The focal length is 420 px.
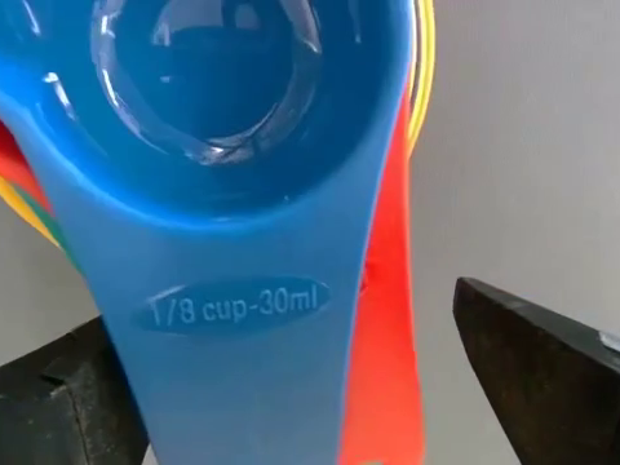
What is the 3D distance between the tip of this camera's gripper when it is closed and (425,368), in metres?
0.073

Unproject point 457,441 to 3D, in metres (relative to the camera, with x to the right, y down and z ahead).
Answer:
(0.060, 0.084, 0.173)

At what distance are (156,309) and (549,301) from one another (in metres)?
0.150

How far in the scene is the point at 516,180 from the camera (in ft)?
0.488

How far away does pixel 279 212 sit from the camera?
0.216 feet

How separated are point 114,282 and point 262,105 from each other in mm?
39

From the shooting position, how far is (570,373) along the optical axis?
0.072 meters

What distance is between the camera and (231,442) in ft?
0.269

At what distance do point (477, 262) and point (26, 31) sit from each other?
5.69 inches

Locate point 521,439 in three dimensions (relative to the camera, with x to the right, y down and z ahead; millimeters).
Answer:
(42, 41, 85)

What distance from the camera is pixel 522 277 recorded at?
0.158m

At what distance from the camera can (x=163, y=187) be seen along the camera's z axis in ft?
0.224

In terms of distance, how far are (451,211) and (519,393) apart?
0.075 m

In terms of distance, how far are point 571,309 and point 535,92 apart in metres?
0.083

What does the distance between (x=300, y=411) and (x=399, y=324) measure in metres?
0.026

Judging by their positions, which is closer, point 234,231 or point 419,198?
point 234,231

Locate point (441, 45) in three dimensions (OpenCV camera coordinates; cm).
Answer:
(4.1, -5.9, 13.4)

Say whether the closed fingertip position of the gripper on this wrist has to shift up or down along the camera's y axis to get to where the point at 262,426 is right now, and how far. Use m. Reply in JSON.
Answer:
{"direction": "down", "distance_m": 0.019}

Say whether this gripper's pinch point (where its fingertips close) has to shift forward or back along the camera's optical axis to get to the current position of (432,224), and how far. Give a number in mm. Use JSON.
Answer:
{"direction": "forward", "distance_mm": 39}

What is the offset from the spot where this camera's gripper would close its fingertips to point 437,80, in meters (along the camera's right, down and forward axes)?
(0.035, -0.067, 0.027)

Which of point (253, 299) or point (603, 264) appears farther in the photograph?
point (603, 264)

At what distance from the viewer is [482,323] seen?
9.6cm

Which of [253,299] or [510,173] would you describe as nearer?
[253,299]

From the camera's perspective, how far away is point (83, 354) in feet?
0.215

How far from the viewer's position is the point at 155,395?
0.075 meters
